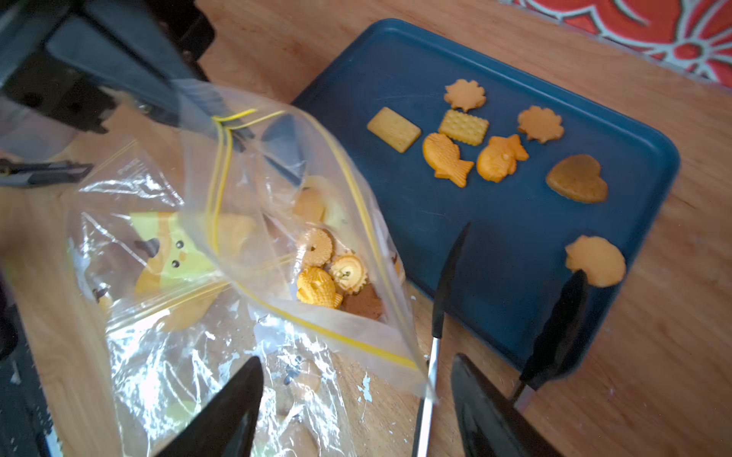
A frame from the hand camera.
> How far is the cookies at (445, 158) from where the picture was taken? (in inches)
About 10.6 inches
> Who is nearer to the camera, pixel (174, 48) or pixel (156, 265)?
Pixel (174, 48)
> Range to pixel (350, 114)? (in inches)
About 12.8 inches
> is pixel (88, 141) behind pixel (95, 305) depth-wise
Yep
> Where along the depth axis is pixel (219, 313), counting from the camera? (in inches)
About 9.9 inches
